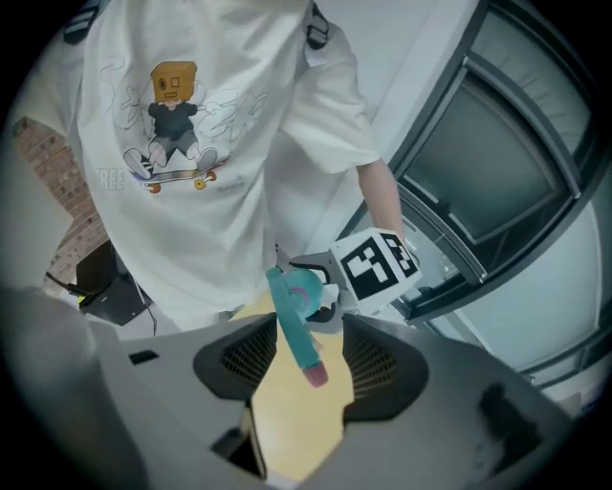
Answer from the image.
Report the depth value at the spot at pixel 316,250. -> 93.7 cm
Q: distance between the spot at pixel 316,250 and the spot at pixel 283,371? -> 68.8 cm
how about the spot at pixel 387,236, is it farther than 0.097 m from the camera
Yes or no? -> yes
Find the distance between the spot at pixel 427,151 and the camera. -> 63.9 cm
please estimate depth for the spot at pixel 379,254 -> 13.0 cm
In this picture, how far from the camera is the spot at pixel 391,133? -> 37.6 cm
